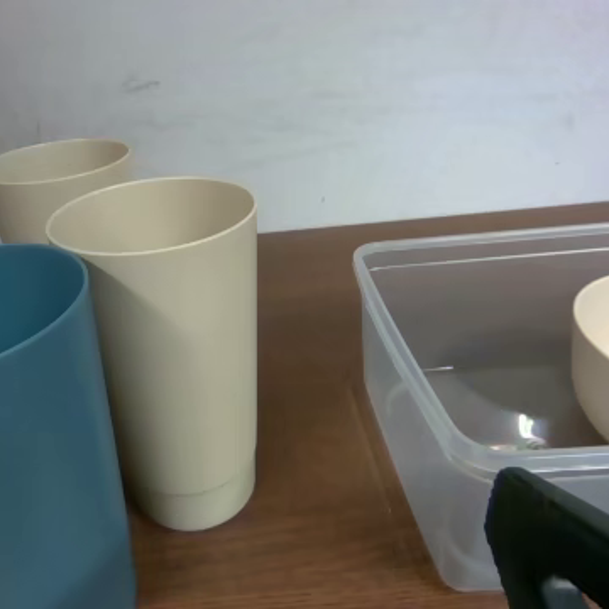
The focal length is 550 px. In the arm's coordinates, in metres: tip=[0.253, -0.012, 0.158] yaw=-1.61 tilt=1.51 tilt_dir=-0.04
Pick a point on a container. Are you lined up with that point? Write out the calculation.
Container: pixel (469, 295)
Where the gripper would land, going straight down: below the picture
Error right in the picture ≈ 0.149 m
Error up in the picture ≈ 0.252 m
Picture right, in the arm's axes = (cos(yaw), sin(yaw)) = (cos(-1.61), sin(-1.61)) = (-0.039, -0.999)
Picture up, in the arm's axes = (-sin(yaw), cos(yaw)) = (0.999, -0.039)
Move = error right * picture right + error up * picture up = 0.149 * (-0.039, -0.999) + 0.252 * (0.999, -0.039) = (0.246, -0.159) m
New position = tip + move = (0.253, -0.012) + (0.246, -0.159) = (0.499, -0.171) m
Length of the move = sqrt(0.246^2 + (-0.159)^2) = 0.293 m
Lined up (within 0.02 m)? 0.293 >= 0.02, so no
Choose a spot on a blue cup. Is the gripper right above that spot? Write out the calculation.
Blue cup: pixel (2, 366)
Where the gripper would land, going straight down: below the picture
Error right in the picture ≈ -0.070 m
Error up in the picture ≈ 0.067 m
Picture right, in the arm's axes = (cos(yaw), sin(yaw)) = (cos(-1.61), sin(-1.61)) = (-0.039, -0.999)
Picture up, in the arm's axes = (-sin(yaw), cos(yaw)) = (0.999, -0.039)
Move = error right * picture right + error up * picture up = -0.070 * (-0.039, -0.999) + 0.067 * (0.999, -0.039) = (0.070, 0.067) m
New position = tip + move = (0.253, -0.012) + (0.070, 0.067) = (0.323, 0.055) m
Length of the move = sqrt(0.070^2 + 0.067^2) = 0.097 m
Lined up (within 0.02 m)? 0.097 >= 0.02, so no
